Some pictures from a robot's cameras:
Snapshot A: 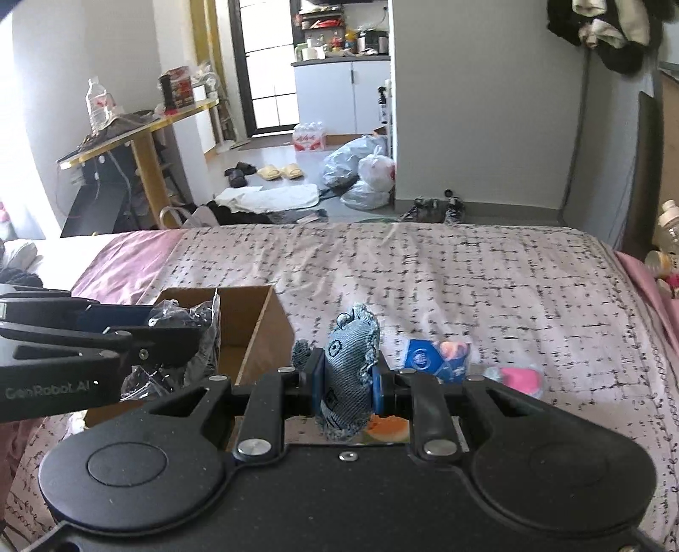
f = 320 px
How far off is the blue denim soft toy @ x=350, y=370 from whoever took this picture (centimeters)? about 12.4 cm
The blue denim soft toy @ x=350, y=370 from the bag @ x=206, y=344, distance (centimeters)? about 8.6 cm
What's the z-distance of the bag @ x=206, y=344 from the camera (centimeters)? about 15.9 cm
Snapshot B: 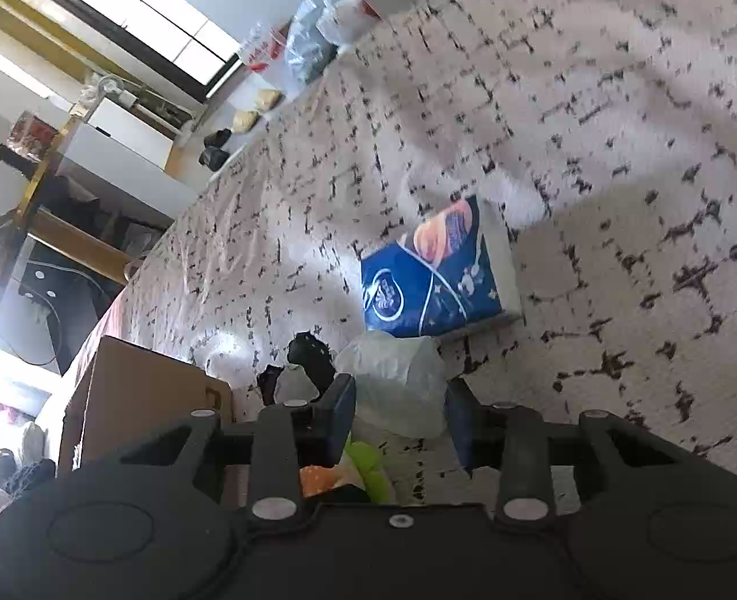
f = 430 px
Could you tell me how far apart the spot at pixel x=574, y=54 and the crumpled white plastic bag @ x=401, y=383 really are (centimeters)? about 20.9 cm
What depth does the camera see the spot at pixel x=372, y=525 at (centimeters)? about 5.6 cm
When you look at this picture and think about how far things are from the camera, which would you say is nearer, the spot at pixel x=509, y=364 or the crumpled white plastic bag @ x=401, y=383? the crumpled white plastic bag @ x=401, y=383
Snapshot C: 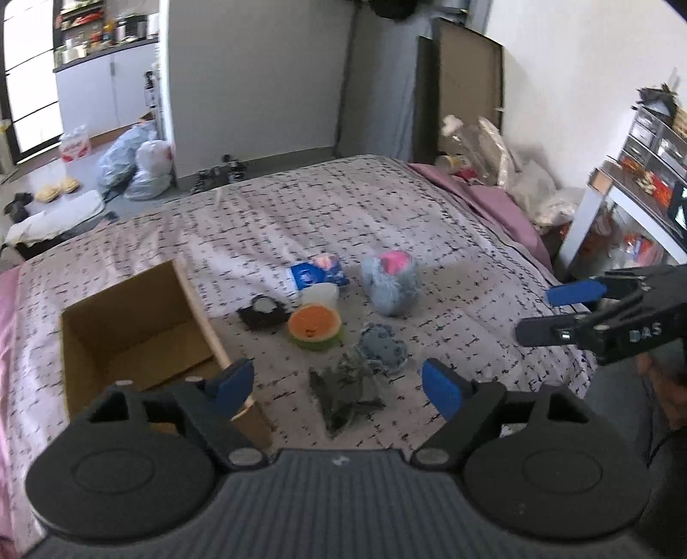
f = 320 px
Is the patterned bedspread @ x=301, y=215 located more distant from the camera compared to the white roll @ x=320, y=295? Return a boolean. true
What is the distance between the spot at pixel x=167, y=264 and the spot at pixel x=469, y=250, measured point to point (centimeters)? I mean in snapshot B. about 45.9 cm
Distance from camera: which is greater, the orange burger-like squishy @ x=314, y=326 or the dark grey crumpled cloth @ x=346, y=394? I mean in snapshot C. the orange burger-like squishy
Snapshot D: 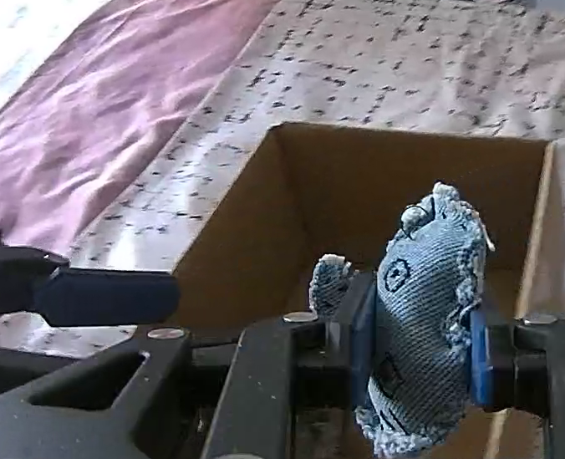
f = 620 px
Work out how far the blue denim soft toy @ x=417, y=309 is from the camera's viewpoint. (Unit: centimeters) about 12.6 cm
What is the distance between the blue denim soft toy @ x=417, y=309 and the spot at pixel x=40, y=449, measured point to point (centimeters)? about 8.3 cm
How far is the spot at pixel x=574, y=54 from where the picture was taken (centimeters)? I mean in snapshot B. about 19.7 cm
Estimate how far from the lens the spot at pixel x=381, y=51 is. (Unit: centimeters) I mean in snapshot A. about 213.5 cm
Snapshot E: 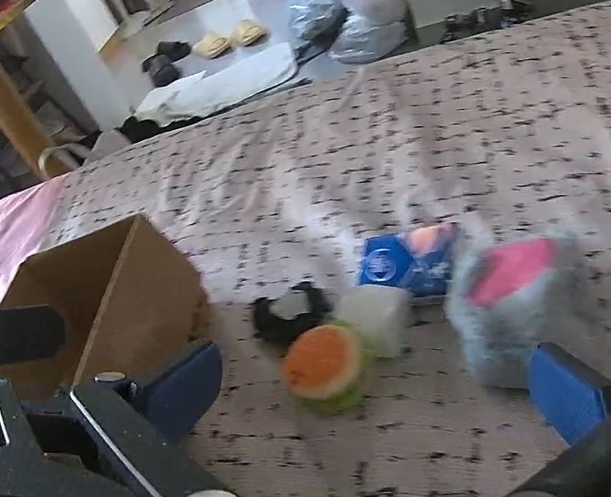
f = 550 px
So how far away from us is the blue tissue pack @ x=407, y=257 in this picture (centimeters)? about 36.1 cm
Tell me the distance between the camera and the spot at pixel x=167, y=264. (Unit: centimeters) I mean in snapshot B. about 51.0 cm
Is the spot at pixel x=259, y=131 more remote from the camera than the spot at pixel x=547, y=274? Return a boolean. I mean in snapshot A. true
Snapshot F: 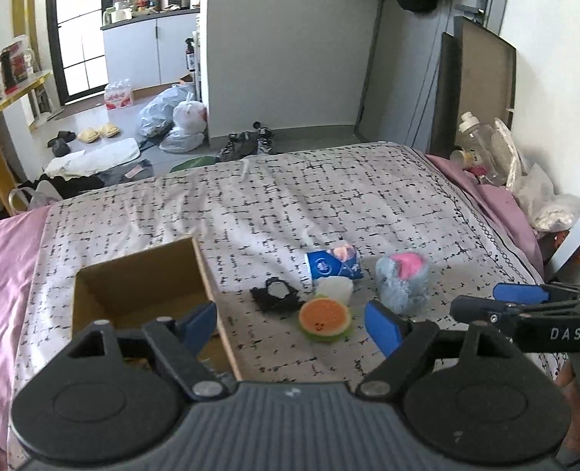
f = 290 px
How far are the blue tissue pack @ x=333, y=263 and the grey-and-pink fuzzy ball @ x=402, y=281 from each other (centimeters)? about 10.2 cm
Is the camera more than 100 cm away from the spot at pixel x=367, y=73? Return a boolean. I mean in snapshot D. false
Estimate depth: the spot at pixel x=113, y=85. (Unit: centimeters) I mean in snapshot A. about 113.3 cm
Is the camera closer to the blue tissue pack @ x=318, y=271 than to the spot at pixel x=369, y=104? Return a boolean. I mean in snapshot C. true
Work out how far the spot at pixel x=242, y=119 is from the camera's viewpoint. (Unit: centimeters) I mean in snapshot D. about 53.9 cm
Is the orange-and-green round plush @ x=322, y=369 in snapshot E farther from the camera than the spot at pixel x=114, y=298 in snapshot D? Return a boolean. true
